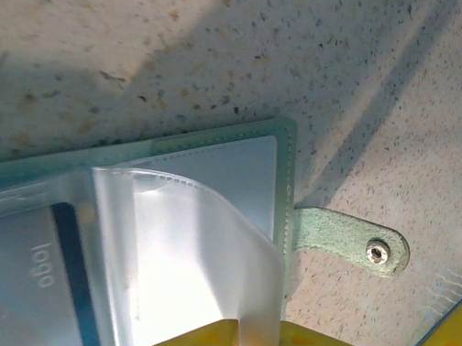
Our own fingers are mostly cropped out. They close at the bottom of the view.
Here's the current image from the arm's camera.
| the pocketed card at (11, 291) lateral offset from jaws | 0.057 meters to the left. |
